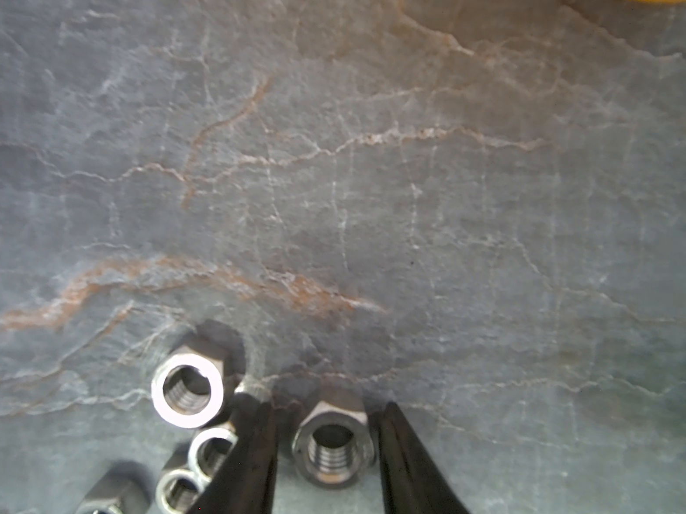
The hex nut at (x=193, y=381) is on the left or the right of the end effector?
=> left
How far from the camera would you say the hex nut at (x=193, y=381) is (mm)? Just the number.
=> 94
